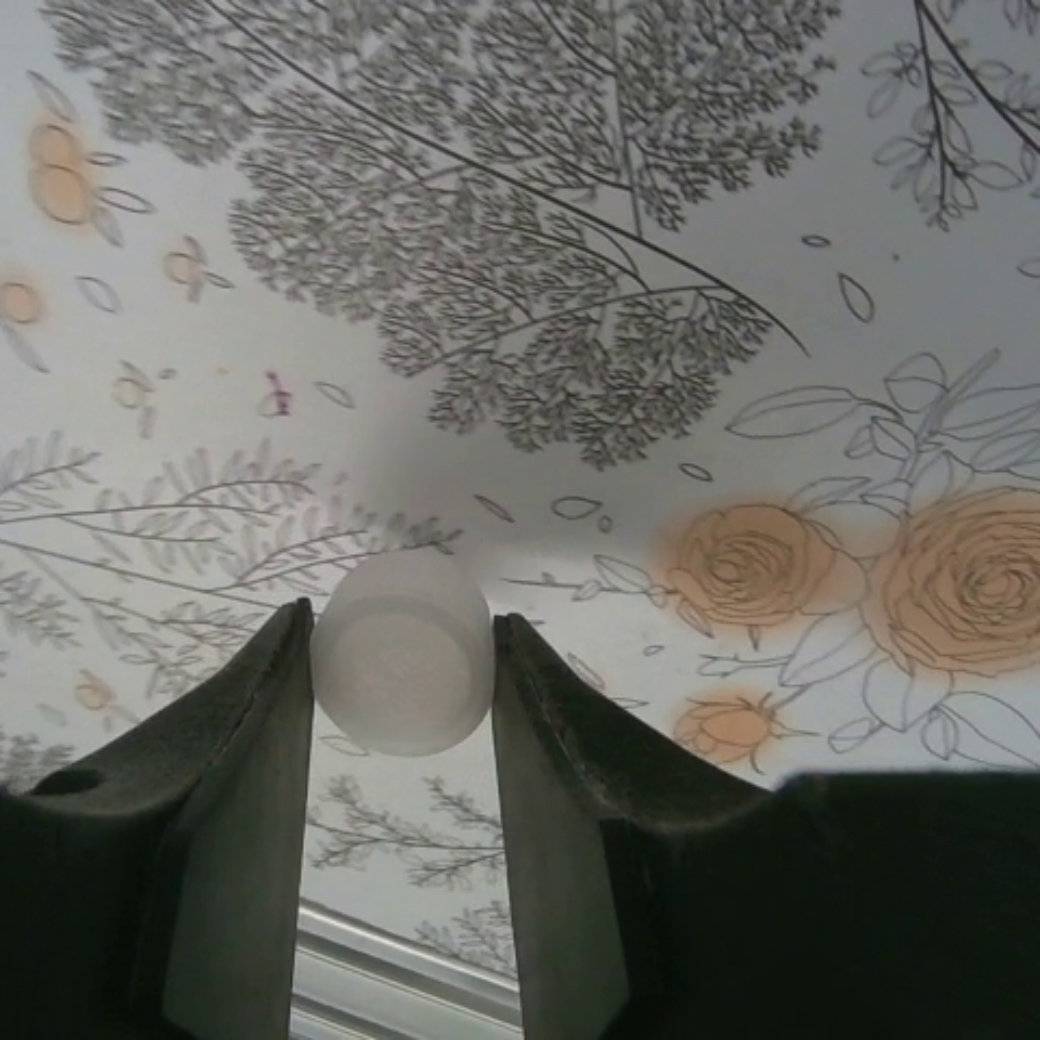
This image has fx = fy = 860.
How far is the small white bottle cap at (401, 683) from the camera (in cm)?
14.2
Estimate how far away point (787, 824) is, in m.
0.04
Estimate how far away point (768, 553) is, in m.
0.15
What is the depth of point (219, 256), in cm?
15.1
